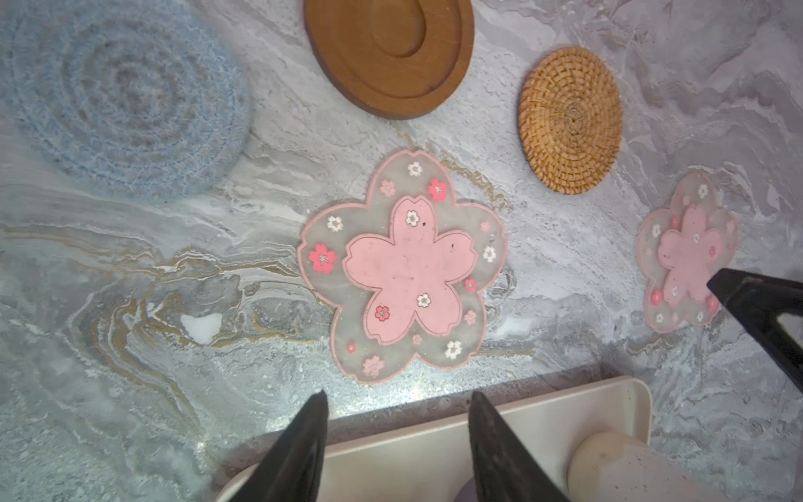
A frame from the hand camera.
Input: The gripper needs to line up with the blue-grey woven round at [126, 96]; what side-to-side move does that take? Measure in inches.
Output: left by 5.4 in
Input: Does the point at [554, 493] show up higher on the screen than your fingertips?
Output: no
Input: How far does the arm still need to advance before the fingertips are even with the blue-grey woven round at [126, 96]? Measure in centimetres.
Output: 10.2 cm
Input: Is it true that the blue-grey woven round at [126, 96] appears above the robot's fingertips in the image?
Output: yes
